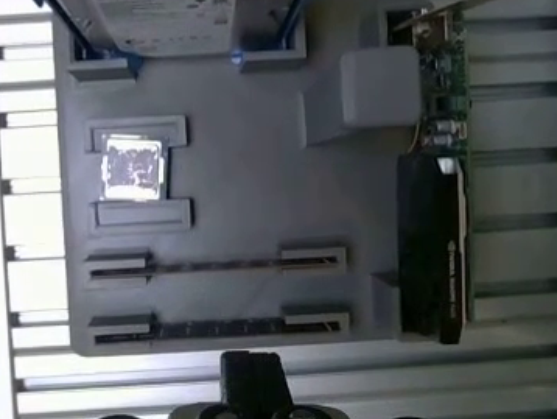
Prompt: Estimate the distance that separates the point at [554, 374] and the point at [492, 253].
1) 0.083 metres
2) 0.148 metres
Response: 1

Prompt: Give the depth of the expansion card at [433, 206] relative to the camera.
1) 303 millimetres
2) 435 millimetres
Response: 1

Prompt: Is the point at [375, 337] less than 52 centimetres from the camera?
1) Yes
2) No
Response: 1

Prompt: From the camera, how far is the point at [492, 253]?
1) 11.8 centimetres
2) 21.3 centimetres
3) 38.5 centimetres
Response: 3

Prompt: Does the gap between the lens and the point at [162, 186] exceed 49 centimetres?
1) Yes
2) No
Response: 2

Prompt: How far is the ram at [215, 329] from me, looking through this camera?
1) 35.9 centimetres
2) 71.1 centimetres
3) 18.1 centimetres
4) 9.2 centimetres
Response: 1

